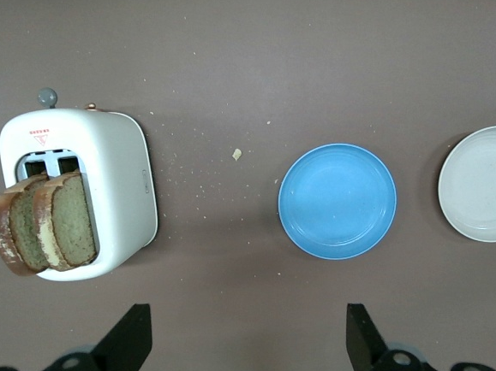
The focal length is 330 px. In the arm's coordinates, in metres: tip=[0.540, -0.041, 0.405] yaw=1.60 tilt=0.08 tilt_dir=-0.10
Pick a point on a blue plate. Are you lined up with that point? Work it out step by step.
Blue plate: at (337, 201)
Going straight down, the gripper lands at: (267, 181)
Error right in the image ≈ 0.121 m
Error up in the image ≈ -0.036 m
Image right, in the arm's axes = (cos(yaw), sin(yaw)) = (cos(1.60), sin(1.60)) = (-0.029, 1.000)
Image up, in the arm's axes = (-sin(yaw), cos(yaw)) = (-1.000, -0.029)
Move = error right × image right + error up × image up = 0.121 × (-0.029, 1.000) + (-0.036) × (-1.000, -0.029) = (0.032, 0.122) m
Goal = tip + move = (0.540, -0.041) + (0.032, 0.122) = (0.572, 0.081) m
Length of the move = √(0.032² + 0.122²) = 0.126 m
Lined up (within 0.02 m)? 0.126 ≥ 0.02, so no
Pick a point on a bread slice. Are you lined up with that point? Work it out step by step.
Bread slice: at (61, 215)
Going straight down, the gripper lands at: (267, 181)
Error right in the image ≈ -0.222 m
Error up in the image ≈ -0.001 m
Image right, in the arm's axes = (cos(yaw), sin(yaw)) = (cos(1.60), sin(1.60)) = (-0.029, 1.000)
Image up, in the arm's axes = (-sin(yaw), cos(yaw)) = (-1.000, -0.029)
Move = error right × image right + error up × image up = -0.222 × (-0.029, 1.000) + (-0.001) × (-1.000, -0.029) = (0.007, -0.222) m
Goal = tip + move = (0.540, -0.041) + (0.007, -0.222) = (0.547, -0.263) m
Length of the move = √(0.007² + (-0.222)²) = 0.222 m
Lined up (within 0.02 m)? 0.222 ≥ 0.02, so no
